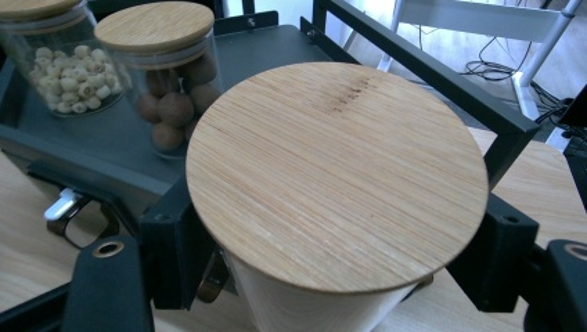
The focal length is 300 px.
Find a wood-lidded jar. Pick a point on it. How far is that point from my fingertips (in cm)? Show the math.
Where the fingertips would meet: pixel (317, 184), depth ≈ 11.2 cm
Wood-lidded jar: pixel (155, 35), depth ≈ 15.2 cm
Ahead = object depth − fingertip depth = 15.2 − 11.2 = 4.0 cm
Right of the fingertips ≈ -7.9 cm
Down from the fingertips ≈ -7.4 cm
Total distance = √(ahead² + right² + down²) = √(4.0² + (-7.9)² + (-7.4)²) = 11.5 cm
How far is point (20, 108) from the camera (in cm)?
24.1
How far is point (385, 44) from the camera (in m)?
0.23
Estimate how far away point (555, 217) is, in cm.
31.5
